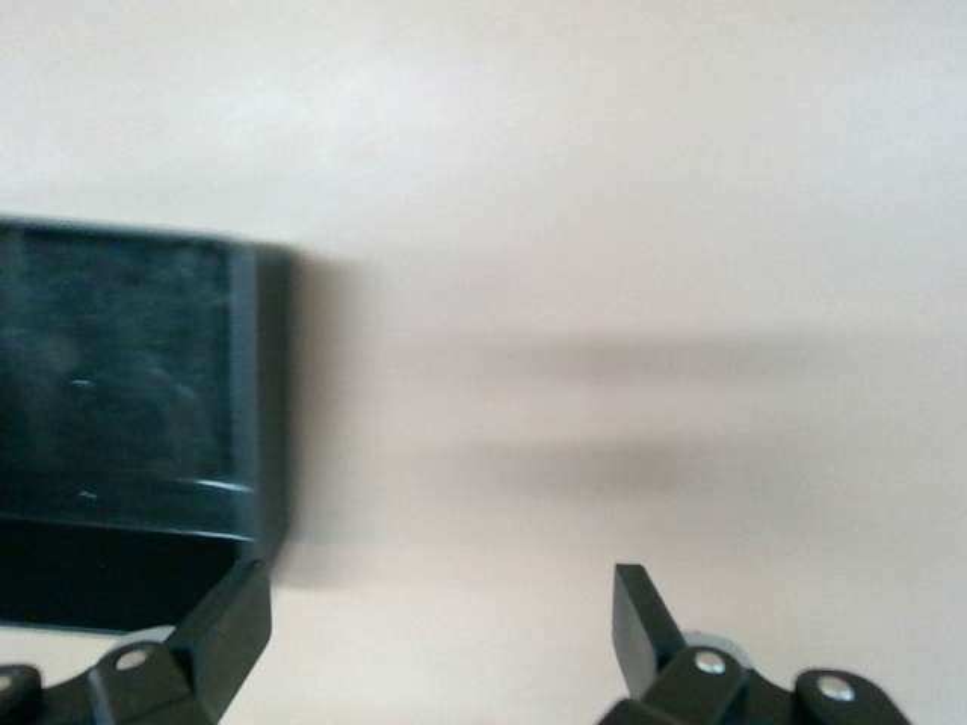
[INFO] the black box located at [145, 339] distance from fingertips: 33.4 centimeters
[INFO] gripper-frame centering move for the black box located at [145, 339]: left: 22.2 centimeters / up: 5.0 centimeters
